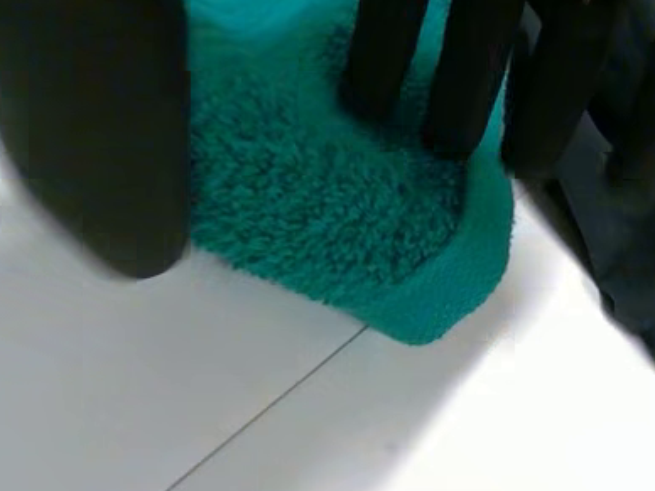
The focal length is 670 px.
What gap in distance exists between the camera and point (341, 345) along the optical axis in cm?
14.8

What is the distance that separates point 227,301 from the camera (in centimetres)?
13.8

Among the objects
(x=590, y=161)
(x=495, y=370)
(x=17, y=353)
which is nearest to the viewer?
(x=17, y=353)

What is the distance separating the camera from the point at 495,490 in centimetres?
14.9

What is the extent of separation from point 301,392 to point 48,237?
55 millimetres

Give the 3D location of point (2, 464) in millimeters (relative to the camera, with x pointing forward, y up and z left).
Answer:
(101, -32, 47)

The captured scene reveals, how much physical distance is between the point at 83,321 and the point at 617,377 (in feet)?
0.513

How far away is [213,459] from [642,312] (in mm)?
153

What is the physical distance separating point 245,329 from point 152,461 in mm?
33

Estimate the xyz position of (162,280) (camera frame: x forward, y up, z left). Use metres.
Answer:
(0.133, -0.007, 0.031)

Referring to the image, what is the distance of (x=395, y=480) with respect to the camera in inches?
5.36

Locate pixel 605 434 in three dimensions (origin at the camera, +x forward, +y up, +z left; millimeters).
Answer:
(182, -54, -79)

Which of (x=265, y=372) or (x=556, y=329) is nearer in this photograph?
(x=265, y=372)

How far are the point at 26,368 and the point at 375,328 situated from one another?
7.2 centimetres

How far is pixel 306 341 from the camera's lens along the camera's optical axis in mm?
143

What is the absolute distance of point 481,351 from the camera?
0.172 metres

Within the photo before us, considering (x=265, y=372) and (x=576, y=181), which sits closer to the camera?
(x=265, y=372)

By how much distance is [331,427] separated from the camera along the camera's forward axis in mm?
134

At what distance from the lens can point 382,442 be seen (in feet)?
0.457

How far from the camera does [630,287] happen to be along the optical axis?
20.9 cm

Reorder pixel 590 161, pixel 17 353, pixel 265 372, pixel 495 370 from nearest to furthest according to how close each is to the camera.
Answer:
pixel 17 353 → pixel 265 372 → pixel 495 370 → pixel 590 161

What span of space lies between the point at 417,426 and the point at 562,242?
0.106 meters

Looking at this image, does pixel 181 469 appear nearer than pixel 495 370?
Yes
